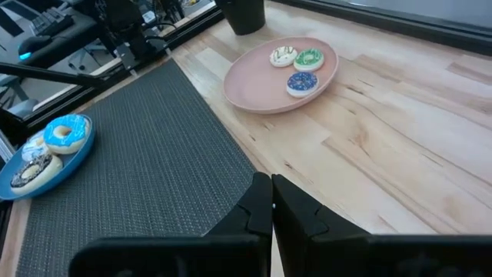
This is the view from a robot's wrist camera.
Which would a vertical shutter slit moving right-to-left across the frame expose first, the green donut at pixel 310,56 or the blue donut at pixel 72,121?
the green donut

If the robot turned its wrist camera as little as possible so that the blue donut at pixel 72,121 ended up dead centre, would it turn left or right?
left

